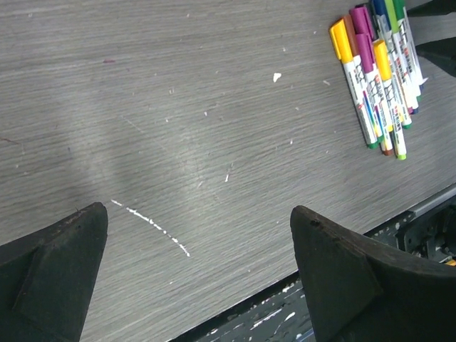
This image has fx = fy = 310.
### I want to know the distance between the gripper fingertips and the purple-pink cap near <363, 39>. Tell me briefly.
Roughly 0.281 meters.

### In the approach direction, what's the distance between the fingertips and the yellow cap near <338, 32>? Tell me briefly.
Something like 0.222 meters.

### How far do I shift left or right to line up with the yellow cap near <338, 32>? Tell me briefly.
Probably 0.138 meters right.

